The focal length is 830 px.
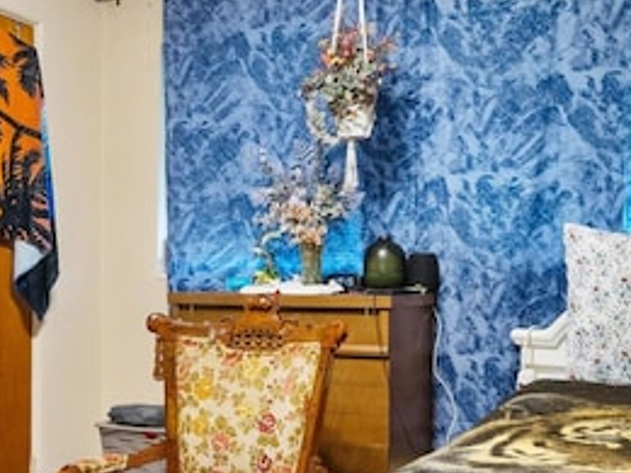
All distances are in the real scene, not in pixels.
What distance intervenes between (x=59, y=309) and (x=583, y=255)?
2250 mm

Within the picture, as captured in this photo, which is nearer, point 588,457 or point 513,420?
point 588,457

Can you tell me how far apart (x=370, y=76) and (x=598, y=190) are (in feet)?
3.10

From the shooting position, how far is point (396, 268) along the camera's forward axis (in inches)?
123

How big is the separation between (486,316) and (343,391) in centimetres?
65

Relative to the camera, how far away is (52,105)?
3683 mm

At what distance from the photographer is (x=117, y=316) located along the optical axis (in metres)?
3.94

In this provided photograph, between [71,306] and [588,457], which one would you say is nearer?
[588,457]

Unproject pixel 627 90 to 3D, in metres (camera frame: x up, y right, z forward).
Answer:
(0.52, 1.12, 3.02)

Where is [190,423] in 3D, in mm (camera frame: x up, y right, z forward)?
(-578, -384, 2523)

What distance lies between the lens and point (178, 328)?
2634 mm

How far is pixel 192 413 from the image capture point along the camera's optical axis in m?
2.52

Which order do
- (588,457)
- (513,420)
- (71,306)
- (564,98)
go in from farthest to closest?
(71,306), (564,98), (513,420), (588,457)

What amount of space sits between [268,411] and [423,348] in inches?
36.2

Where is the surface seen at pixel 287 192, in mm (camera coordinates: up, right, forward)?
(171, -113, 3397)

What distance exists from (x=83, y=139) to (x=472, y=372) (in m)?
2.06

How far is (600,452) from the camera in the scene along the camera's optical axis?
1.54 metres

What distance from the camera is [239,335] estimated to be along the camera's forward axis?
8.53 feet

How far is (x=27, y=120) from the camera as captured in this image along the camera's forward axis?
3.48 meters

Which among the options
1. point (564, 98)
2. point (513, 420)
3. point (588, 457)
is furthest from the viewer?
point (564, 98)

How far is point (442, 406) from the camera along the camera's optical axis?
3199mm

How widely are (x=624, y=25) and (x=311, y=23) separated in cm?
125
